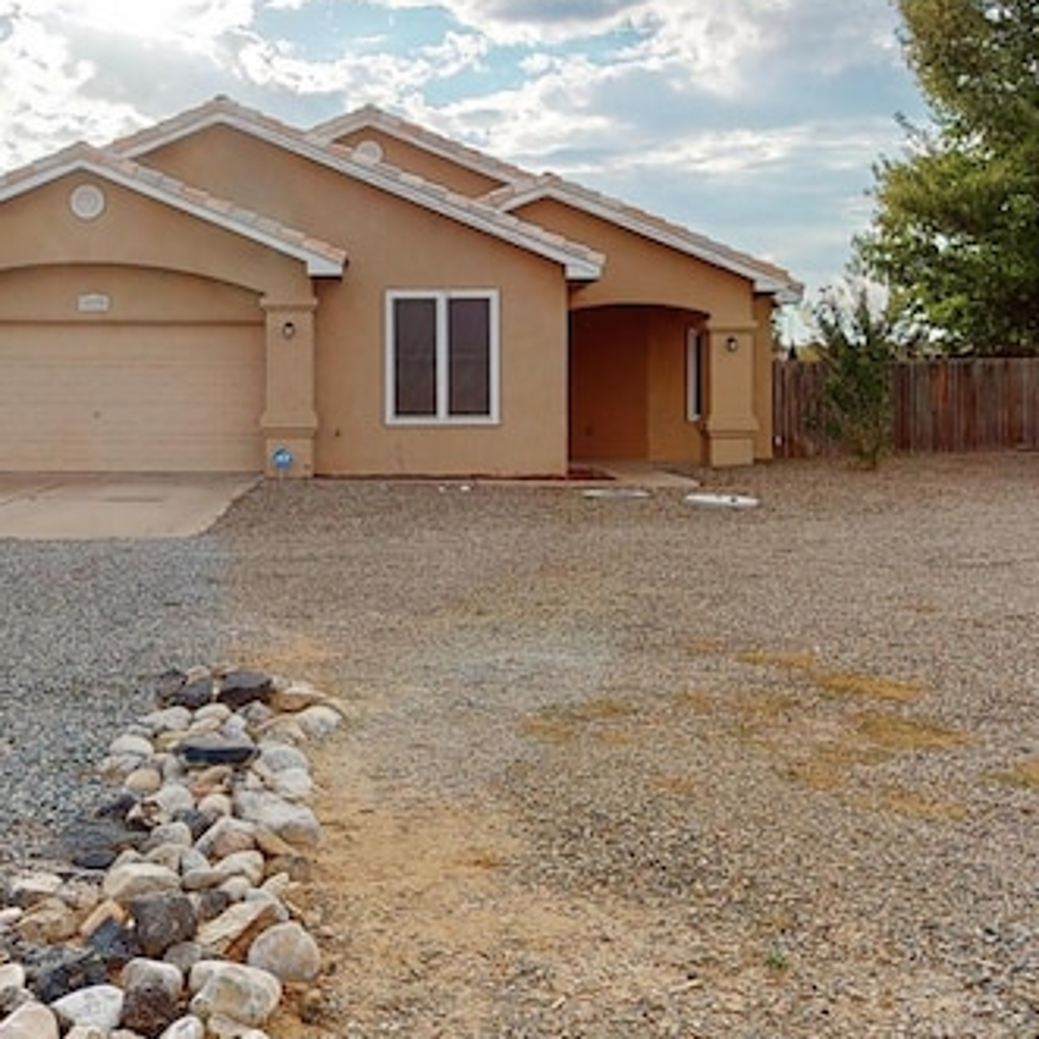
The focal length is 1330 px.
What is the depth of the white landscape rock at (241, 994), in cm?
315.0
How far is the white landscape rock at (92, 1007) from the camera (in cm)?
309.0
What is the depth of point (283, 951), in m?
3.39
